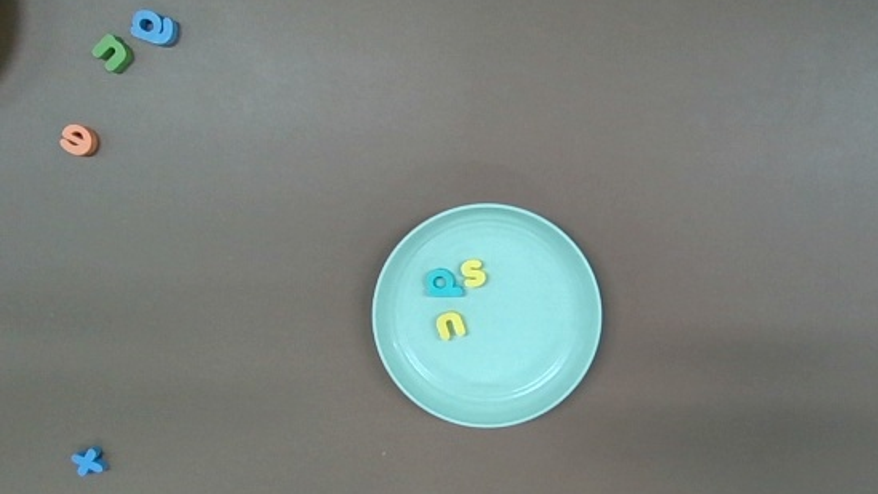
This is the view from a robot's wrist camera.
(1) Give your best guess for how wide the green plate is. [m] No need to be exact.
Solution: 0.20
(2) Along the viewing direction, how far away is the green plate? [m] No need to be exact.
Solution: 0.57
